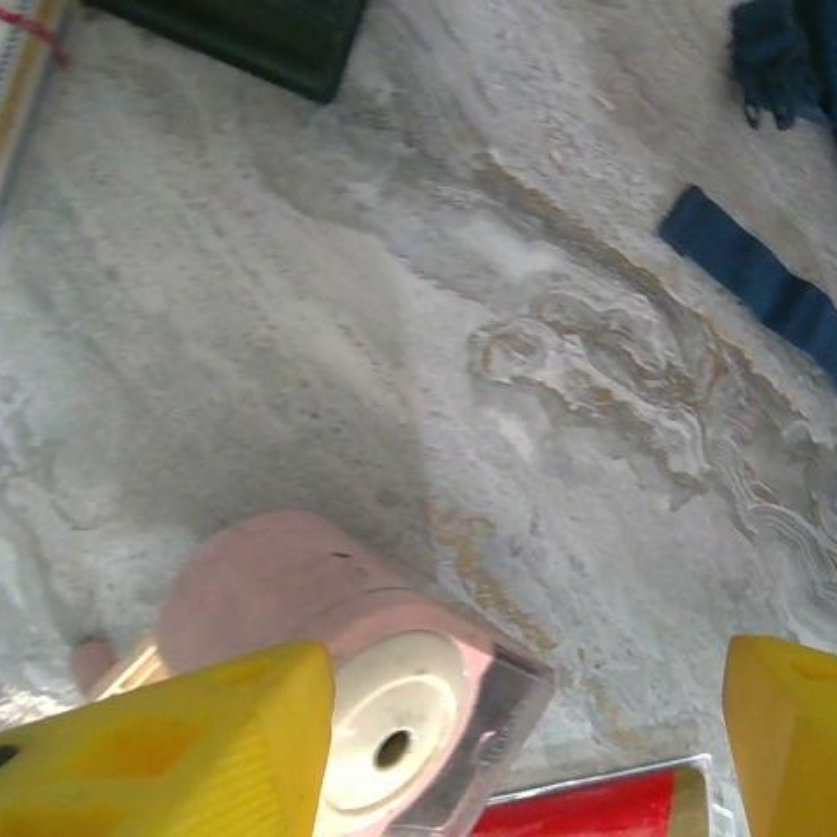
Q: Seen in this image, does the navy strap at (792,306) lie left or right of the gripper?
A: Right
Q: gripper goes 10 cm forward, fingertips short of the navy strap at (792,306)? Yes or no?
A: Yes
